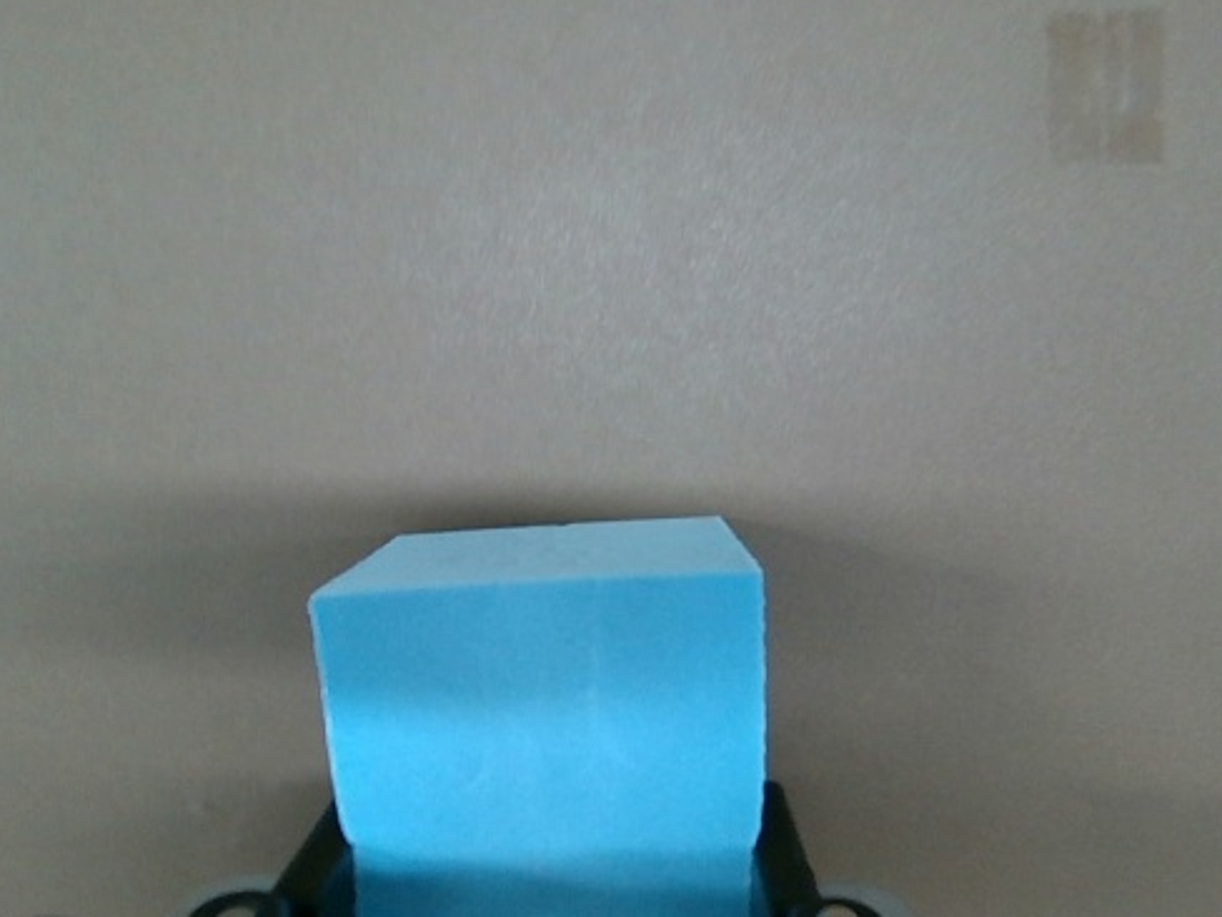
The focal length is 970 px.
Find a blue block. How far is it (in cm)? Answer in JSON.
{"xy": [547, 692], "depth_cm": 13.9}
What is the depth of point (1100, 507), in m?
0.19
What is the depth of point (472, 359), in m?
0.18
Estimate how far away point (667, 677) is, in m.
0.14
